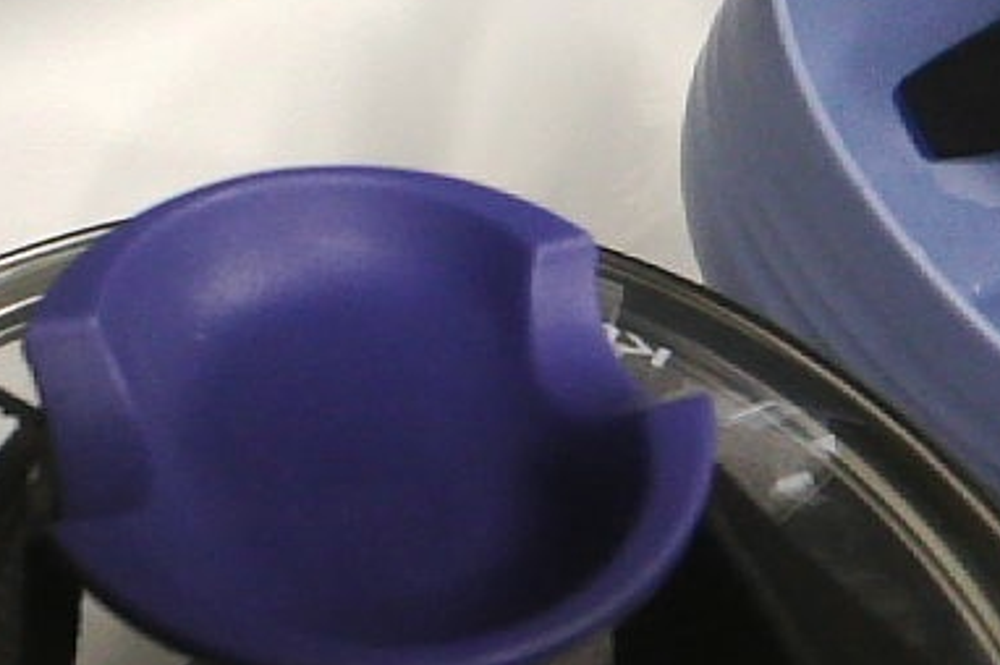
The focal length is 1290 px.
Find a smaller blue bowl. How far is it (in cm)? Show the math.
Pixel: (365, 459)
Edge pixels: (60, 476), (634, 384)
Apparent size = √((634 - 60)² + (476 - 384)²) = 581 px
Real size ≈ 4.8 cm
Distance = focal length · real size / apparent size = 1290 · 4.8 / 581 = 10.7 cm
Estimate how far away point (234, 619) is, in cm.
8.8
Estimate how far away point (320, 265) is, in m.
0.124
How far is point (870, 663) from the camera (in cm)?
7.7
